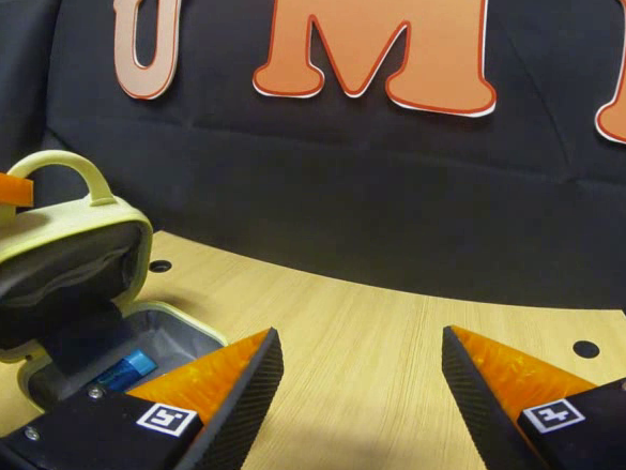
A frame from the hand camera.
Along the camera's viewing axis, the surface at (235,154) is 23.0 inches out.
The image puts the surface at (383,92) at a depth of 16.7 inches.
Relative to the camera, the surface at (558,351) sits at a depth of 17.8 inches.
